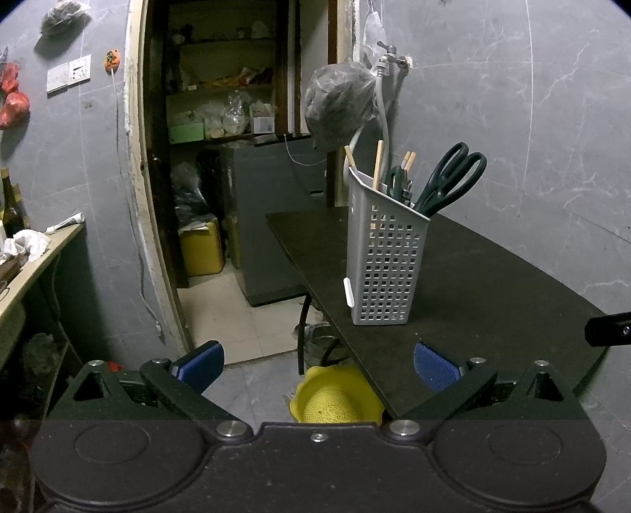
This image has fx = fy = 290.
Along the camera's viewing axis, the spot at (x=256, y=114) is 1.92 m out.
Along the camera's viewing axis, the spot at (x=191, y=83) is 1.65 m out.
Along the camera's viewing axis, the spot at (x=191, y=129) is 1.74 m out.
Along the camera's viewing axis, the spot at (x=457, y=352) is 0.32 m out.
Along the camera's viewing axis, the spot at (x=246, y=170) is 1.26 m out.
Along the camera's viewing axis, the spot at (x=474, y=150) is 0.63 m out.
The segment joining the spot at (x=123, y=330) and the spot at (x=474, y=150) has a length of 1.34 m.
